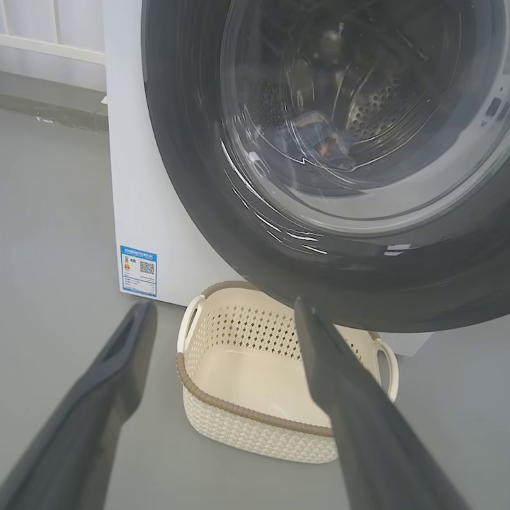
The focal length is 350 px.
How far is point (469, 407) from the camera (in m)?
0.58
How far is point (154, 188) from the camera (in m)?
0.50
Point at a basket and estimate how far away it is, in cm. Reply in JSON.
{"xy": [290, 423], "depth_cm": 37.5}
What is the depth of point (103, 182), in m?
0.96
